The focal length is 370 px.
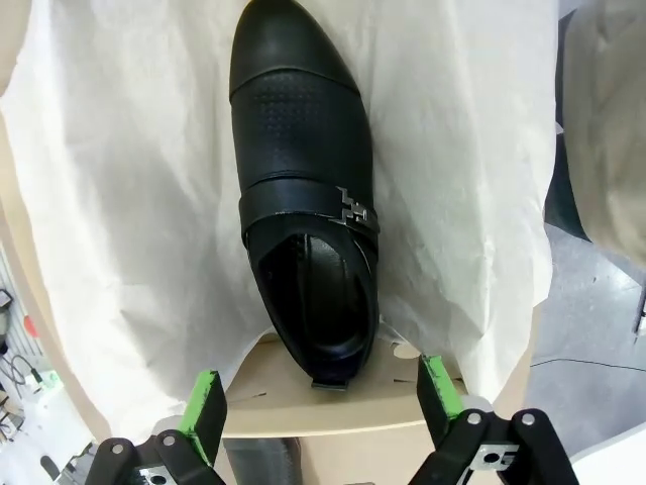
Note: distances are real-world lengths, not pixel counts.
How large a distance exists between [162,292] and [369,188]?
0.499ft

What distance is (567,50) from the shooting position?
0.998ft

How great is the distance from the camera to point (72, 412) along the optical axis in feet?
1.754

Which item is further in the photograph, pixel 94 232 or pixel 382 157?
pixel 382 157

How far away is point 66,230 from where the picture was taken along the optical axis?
0.189 m

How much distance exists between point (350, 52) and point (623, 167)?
277 millimetres

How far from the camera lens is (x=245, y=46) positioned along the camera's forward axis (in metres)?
0.216

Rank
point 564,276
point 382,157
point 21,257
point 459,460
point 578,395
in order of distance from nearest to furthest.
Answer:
1. point 459,460
2. point 382,157
3. point 21,257
4. point 564,276
5. point 578,395

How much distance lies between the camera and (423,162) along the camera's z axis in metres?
0.194

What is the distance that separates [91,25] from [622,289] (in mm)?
1774

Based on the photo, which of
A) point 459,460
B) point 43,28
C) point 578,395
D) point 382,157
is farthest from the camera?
point 578,395

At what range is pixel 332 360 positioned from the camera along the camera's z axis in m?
0.245

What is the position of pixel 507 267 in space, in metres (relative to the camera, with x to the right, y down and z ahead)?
(0.098, 0.008, 0.178)

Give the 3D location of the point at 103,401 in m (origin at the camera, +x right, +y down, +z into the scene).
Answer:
(-0.161, 0.110, 0.222)

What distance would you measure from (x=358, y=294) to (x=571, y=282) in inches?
53.96

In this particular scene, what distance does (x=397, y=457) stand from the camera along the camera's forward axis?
1.255 ft

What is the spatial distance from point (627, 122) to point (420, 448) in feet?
1.339

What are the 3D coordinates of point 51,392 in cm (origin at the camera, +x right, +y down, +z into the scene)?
(-51.8, 26.7, 53.0)

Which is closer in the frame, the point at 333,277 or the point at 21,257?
the point at 333,277

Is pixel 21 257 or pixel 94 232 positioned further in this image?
pixel 21 257

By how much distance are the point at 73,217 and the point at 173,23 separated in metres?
0.144

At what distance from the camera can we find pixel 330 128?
0.215 metres

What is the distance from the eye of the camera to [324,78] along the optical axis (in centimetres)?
21.5
